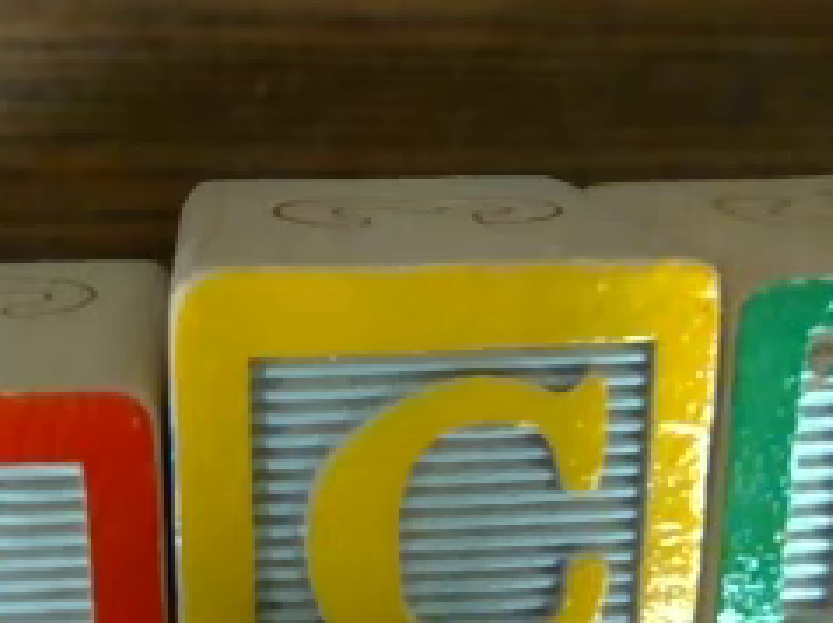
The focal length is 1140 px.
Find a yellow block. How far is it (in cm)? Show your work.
Location: (323, 313)
Edges: (179, 520), (700, 508)
Apparent size = √((700 - 179)² + (520 - 508)²) = 521 px
Actual size ≈ 3.0 cm
Distance from the camera = focal length · actual size / apparent size = 1140 · 3.0 / 521 = 6.6 cm
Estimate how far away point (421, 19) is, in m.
0.087
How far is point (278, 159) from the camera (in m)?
0.088
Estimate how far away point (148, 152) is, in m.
0.087
